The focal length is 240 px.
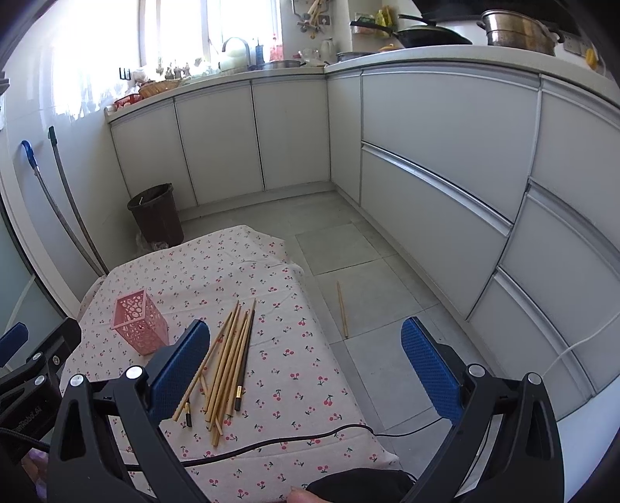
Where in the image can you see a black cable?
(271, 441)

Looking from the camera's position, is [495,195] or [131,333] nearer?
[131,333]

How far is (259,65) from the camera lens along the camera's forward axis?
1075 millimetres

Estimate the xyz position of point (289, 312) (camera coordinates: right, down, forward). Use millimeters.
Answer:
(-31, 106, 441)

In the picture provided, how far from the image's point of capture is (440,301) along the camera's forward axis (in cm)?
74.1

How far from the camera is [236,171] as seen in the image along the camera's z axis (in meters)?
1.23

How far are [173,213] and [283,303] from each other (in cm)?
90.9

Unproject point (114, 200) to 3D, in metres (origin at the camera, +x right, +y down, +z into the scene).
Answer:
(-0.981, -0.285, 0.910)

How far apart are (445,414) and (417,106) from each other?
736 mm

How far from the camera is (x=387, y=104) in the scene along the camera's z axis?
66.3cm

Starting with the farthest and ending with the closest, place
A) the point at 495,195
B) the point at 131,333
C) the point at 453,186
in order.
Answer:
the point at 453,186, the point at 495,195, the point at 131,333

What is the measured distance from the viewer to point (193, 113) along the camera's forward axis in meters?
0.96

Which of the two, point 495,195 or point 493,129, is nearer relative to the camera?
point 493,129

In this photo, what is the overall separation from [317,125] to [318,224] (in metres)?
0.56

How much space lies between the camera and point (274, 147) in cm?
120.6

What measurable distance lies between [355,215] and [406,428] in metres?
1.02

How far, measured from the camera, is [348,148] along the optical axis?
1.07 meters

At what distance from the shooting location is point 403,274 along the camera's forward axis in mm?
865
